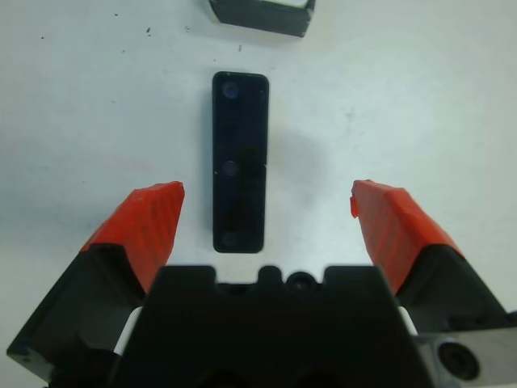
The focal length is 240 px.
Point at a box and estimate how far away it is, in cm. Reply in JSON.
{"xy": [261, 14], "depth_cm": 11.1}
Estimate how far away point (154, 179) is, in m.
0.133
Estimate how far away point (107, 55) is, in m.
0.122
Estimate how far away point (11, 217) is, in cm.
13.4
